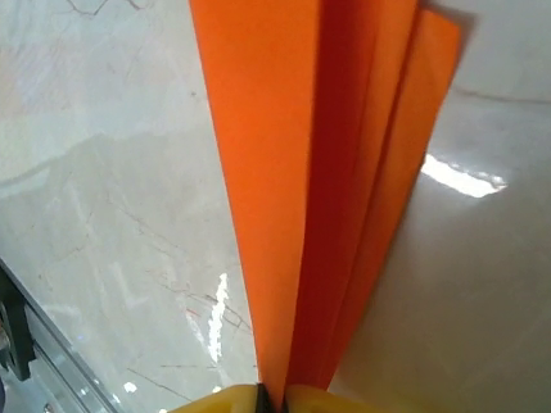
Q1. How far into the scene is the orange paper @ x=288, y=103, counting from the camera?
A1. 3.1 inches.

Q2. Find how much deeper pixel x=109, y=320 is than pixel x=125, y=146 in this image.
A2. 1.9 inches.

Q3. Depth to pixel x=117, y=239, please.
A3. 5.8 inches.

Q4. What's the length of the vector from pixel x=117, y=239 to the orange paper @ x=288, y=103?
A4. 3.5 inches.

Q5. Between pixel x=99, y=234 and pixel x=235, y=121, how far is it?
A5. 3.5 inches.

Q6. camera to pixel x=266, y=213 distance pls
A6. 3.4 inches.

Q7. I'd like to know which is nearer the camera: pixel x=99, y=234 or pixel x=235, y=121.
A7. Pixel x=235, y=121.

